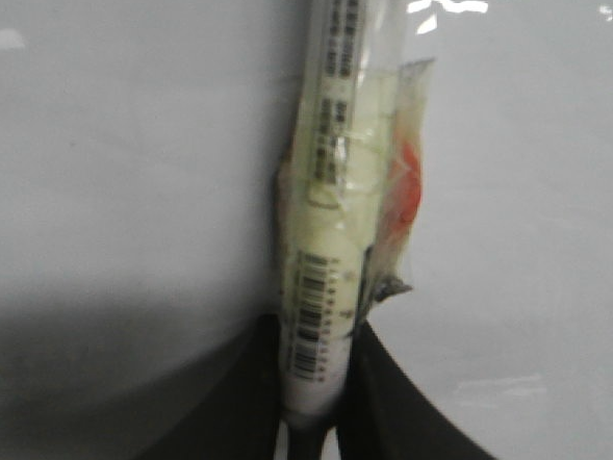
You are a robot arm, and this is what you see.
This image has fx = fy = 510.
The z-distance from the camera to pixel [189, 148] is 0.097 metres.
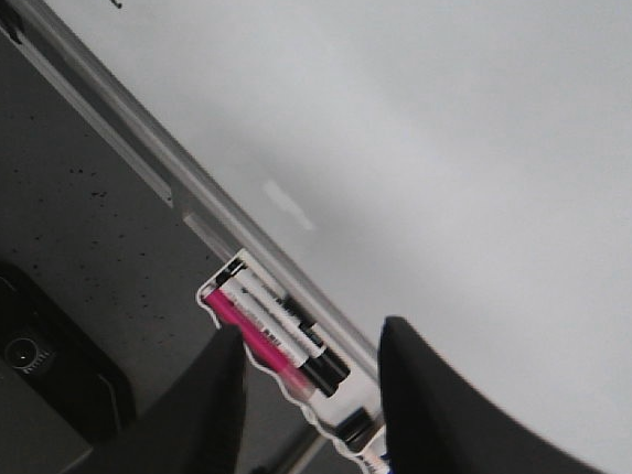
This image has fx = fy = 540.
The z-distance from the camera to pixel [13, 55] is 1.123 metres.
